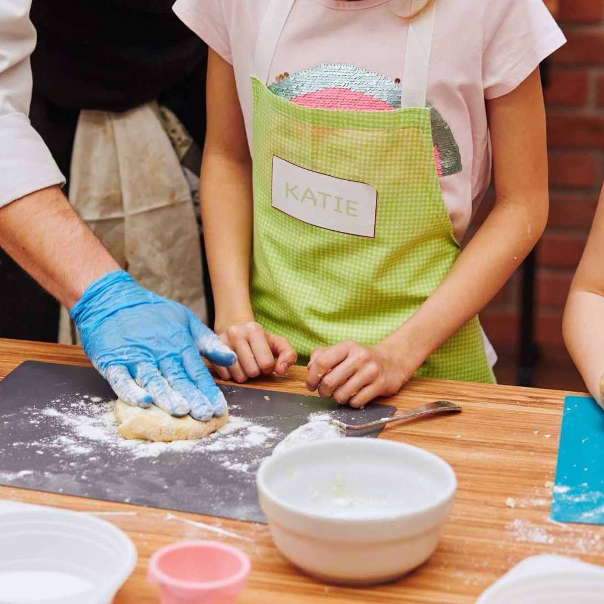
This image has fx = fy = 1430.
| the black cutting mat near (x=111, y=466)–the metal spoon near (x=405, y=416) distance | 0.9 ft |
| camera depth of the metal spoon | 4.0 ft |
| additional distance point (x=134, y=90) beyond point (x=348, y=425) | 1.4 ft |
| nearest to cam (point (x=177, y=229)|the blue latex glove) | the blue latex glove |
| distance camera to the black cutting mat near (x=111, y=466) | 3.8 ft |
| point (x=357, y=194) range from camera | 4.6 ft |
